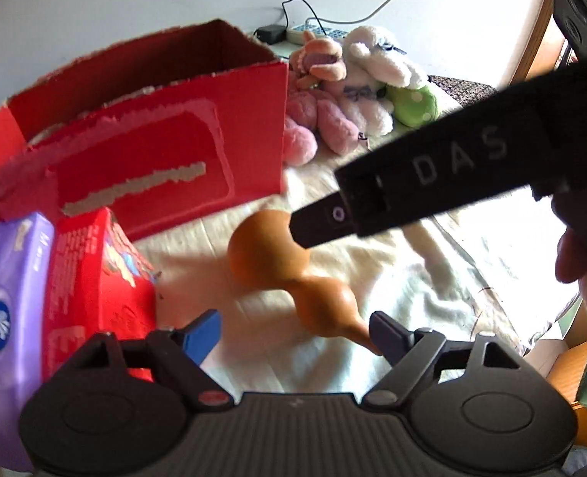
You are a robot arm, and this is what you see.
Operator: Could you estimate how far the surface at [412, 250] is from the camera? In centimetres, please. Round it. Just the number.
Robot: 24
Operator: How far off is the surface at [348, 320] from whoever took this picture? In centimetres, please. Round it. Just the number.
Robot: 17
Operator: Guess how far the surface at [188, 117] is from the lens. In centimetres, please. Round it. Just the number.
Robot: 18
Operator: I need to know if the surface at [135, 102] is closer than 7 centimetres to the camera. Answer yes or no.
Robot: No
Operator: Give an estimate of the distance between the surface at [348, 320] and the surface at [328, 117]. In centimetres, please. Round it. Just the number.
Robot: 24
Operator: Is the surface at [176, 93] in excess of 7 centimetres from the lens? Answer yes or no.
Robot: Yes
